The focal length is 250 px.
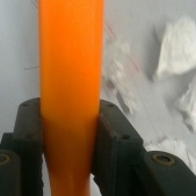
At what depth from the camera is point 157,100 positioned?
0.175 metres

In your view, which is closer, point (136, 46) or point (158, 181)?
point (158, 181)

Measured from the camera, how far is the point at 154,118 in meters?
0.173

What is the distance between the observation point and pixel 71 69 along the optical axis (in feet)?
0.280

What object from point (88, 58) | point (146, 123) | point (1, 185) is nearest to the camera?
point (1, 185)

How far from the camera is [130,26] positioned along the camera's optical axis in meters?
0.181

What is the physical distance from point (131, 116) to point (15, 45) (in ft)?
0.313

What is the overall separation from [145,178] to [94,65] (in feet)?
0.128

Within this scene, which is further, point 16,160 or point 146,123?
point 146,123

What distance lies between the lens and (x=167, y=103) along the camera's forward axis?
17.5 centimetres

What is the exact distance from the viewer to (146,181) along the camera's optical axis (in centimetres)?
7.1

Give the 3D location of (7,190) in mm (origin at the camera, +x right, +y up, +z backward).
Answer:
(-21, -22, -56)

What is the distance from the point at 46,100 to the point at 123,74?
9.7 cm

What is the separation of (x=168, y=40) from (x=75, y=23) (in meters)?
0.113

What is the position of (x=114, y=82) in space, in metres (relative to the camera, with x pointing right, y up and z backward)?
(0.010, 0.010, -0.176)

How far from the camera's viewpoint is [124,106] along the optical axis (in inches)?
6.87

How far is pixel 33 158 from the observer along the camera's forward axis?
7.5 centimetres

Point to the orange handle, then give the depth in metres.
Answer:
(71, 82), 0.086 metres
